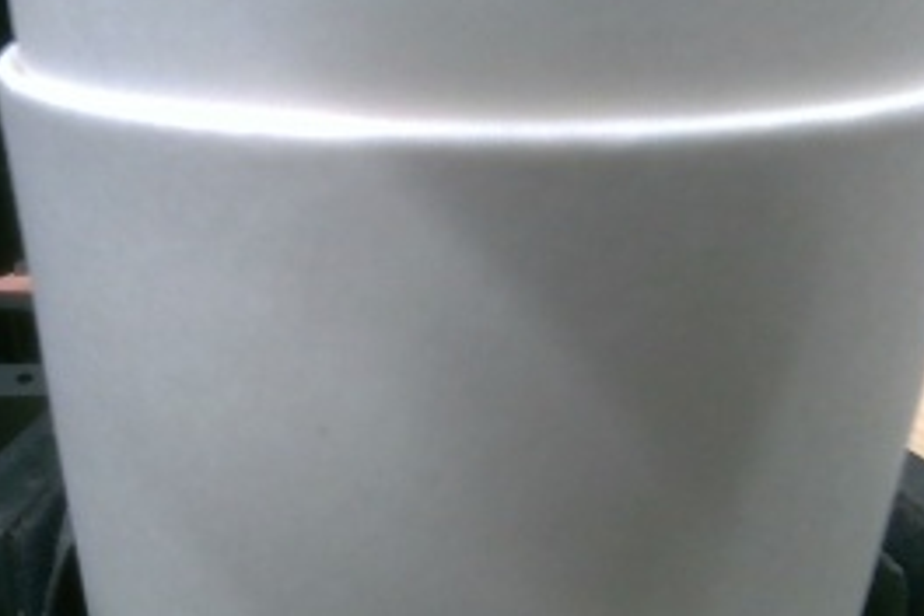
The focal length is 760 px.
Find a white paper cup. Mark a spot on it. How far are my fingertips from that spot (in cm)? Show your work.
Where the fingertips would meet: at (422, 415), depth ≈ 11.2 cm
White paper cup: at (498, 425), depth ≈ 4.3 cm
Ahead = object depth − fingertip depth = 4.3 − 11.2 = -6.9 cm
Right of the fingertips ≈ -0.1 cm
Down from the fingertips ≈ -0.3 cm
Total distance = √(ahead² + right² + down²) = √((-6.9)² + (-0.1)² + (-0.3)²) = 6.9 cm
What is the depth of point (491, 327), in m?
0.041
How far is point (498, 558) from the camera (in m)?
0.047
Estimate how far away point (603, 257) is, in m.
0.039
